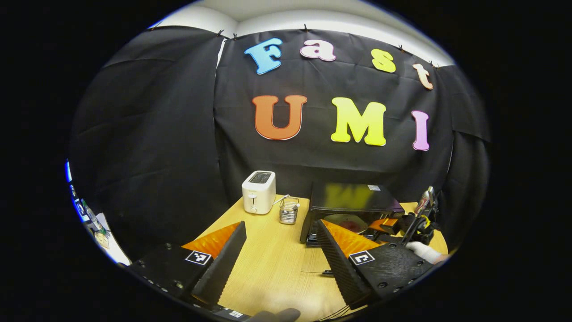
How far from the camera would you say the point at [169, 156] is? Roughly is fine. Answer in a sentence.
The point at [169, 156] has a depth from the camera of 49 cm.

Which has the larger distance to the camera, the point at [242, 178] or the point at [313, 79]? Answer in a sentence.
Given the point at [242, 178] and the point at [313, 79], the farther one from the lens is the point at [242, 178].

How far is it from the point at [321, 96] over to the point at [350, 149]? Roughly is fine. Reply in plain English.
Straight-line distance, the point at [321, 96] to the point at [350, 149]: 35 cm.

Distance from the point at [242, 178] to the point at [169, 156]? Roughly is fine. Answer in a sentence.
distance from the point at [169, 156] to the point at [242, 178] is roughly 45 cm

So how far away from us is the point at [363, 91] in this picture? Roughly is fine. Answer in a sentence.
The camera sees the point at [363, 91] at a depth of 61 cm.

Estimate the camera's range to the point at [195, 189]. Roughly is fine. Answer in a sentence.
The camera sees the point at [195, 189] at a depth of 65 cm.

